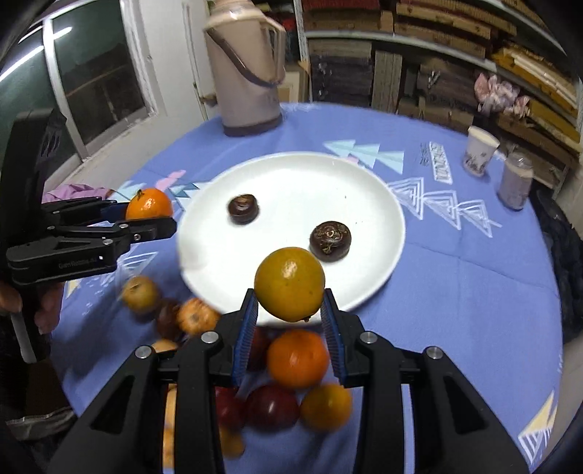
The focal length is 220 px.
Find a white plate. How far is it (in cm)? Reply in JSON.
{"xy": [300, 190], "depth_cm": 31.0}
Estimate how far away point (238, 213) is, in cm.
26.4
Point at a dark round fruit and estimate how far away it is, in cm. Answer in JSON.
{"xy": [272, 408], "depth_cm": 12.0}
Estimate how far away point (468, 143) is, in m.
0.306
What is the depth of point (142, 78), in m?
0.906
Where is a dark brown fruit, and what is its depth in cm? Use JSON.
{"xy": [331, 239], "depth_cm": 21.9}
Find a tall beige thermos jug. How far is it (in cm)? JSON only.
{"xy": [243, 94], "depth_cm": 41.7}
